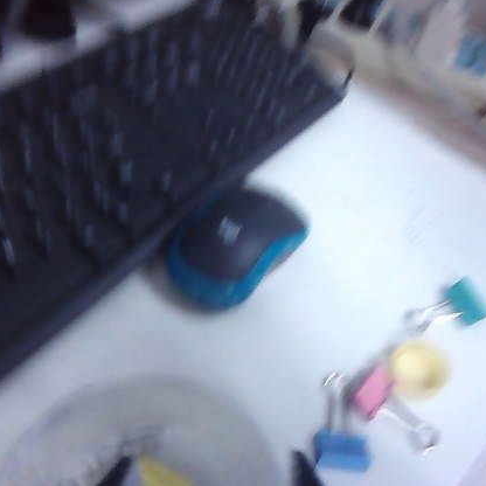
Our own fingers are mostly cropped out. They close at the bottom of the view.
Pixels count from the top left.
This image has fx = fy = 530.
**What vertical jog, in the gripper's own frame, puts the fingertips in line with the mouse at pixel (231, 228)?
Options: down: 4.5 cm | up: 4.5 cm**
down: 4.5 cm

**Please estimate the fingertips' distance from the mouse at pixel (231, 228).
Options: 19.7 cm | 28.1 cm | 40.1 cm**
19.7 cm

